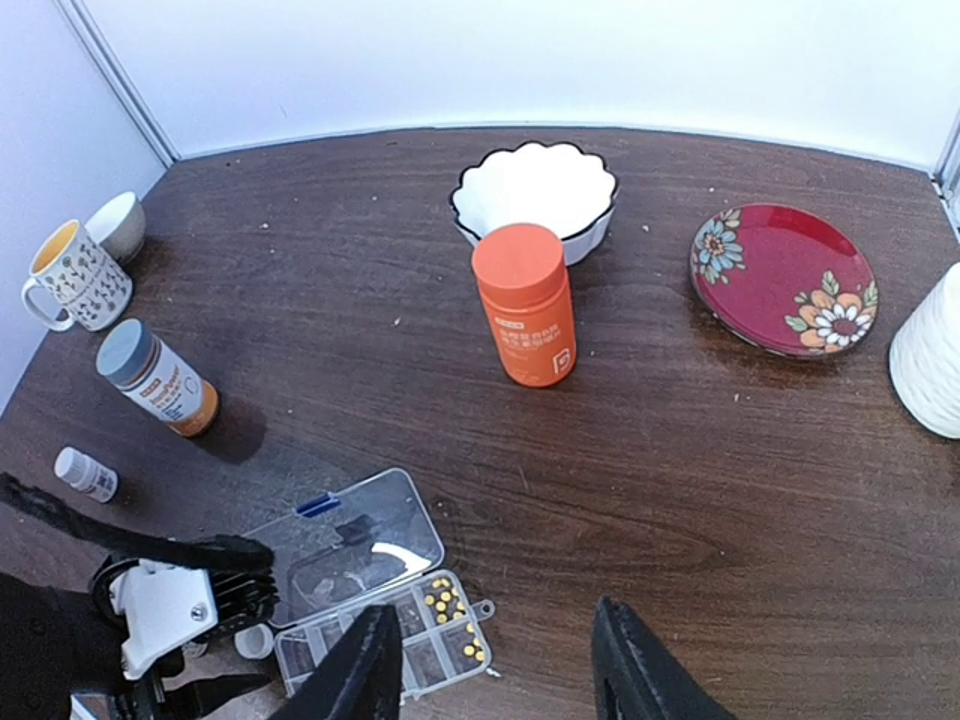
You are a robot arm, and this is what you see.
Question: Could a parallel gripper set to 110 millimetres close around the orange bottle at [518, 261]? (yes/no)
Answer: Yes

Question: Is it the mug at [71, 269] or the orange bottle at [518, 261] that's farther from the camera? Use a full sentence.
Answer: Between the orange bottle at [518, 261] and the mug at [71, 269], the one that lies farther from the camera is the mug.

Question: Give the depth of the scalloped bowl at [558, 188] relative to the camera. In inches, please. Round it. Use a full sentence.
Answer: In camera coordinates, the scalloped bowl at [558, 188] has a depth of 17 inches.

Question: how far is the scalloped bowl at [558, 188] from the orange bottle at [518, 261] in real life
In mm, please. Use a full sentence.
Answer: The distance separating the orange bottle at [518, 261] and the scalloped bowl at [558, 188] is roughly 193 millimetres.

